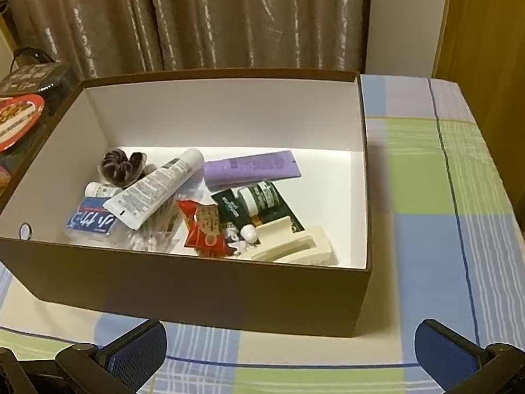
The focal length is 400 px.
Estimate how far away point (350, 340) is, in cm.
33.8
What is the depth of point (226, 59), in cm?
149.2
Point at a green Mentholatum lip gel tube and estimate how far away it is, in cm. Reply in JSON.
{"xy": [263, 202], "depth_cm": 41.0}
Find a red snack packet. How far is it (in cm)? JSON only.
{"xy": [204, 237], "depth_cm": 38.1}
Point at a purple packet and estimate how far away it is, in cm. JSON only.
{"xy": [269, 166], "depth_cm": 45.2}
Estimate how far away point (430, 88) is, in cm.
57.0
